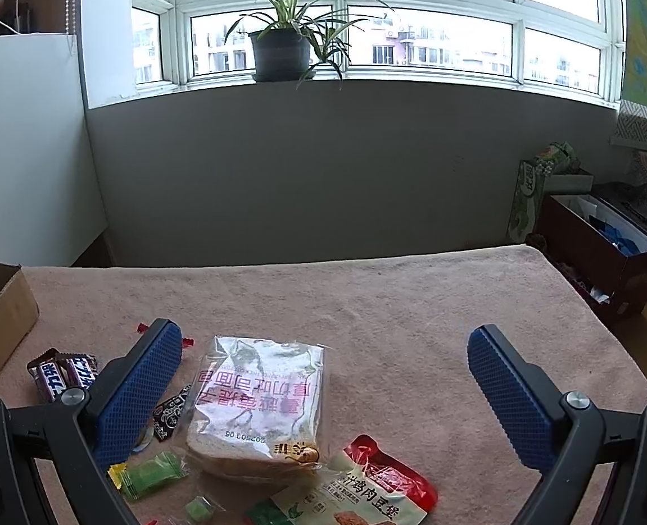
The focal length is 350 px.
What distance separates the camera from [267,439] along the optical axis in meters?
0.175

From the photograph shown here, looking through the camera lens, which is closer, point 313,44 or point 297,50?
point 313,44

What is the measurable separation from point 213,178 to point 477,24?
1391mm

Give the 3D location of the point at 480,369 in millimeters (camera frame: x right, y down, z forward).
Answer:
(49, 35, 98)

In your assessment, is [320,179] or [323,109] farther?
[320,179]

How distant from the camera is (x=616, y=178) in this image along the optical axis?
2.679 ft

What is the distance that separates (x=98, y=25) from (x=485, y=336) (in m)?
1.014

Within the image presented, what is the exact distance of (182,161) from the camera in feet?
2.409

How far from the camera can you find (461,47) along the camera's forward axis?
126.8 cm

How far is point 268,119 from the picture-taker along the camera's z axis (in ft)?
2.300

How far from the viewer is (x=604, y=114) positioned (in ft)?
2.301

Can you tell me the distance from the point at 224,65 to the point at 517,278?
143.0cm

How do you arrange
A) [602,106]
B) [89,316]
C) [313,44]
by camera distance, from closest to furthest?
1. [89,316]
2. [313,44]
3. [602,106]

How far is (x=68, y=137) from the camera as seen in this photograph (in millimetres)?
595

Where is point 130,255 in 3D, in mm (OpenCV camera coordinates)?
(-536, -9, 857)

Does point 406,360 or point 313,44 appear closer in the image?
point 406,360

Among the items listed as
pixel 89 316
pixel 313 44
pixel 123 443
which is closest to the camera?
pixel 123 443

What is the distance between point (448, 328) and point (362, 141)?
1.803 feet

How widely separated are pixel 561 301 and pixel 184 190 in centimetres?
78.0

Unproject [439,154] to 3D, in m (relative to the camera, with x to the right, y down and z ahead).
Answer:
(0.277, -0.252, 0.764)

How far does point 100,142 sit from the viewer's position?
0.689m

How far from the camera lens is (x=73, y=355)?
24.2cm

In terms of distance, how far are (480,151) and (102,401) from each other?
878 millimetres
